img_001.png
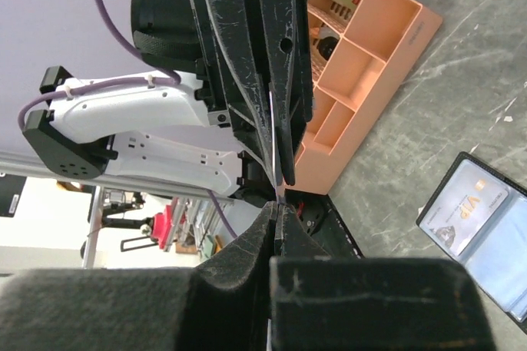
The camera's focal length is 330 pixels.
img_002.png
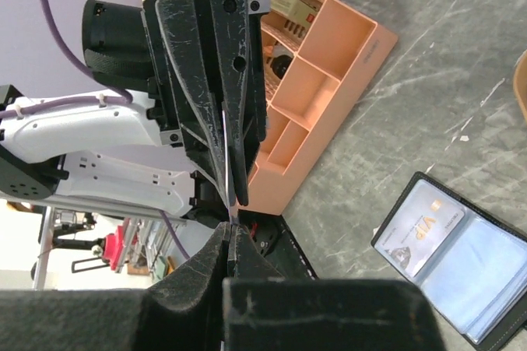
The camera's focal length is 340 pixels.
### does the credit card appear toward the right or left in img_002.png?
right

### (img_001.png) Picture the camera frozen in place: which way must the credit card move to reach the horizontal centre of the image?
left

